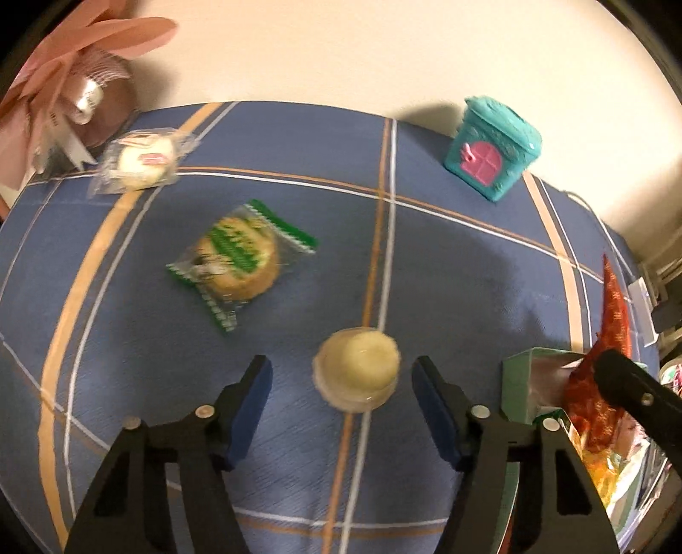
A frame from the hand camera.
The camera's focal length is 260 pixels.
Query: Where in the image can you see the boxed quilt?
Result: I can't answer that: there isn't a boxed quilt in the photo.
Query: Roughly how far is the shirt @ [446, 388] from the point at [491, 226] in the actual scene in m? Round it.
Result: I don't see any shirt in this image.
Query: Tell me the distance from the viewpoint to the desk @ [447, 273]. I need it in m. Round it.
Result: 0.17 metres
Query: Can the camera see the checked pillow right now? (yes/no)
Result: no
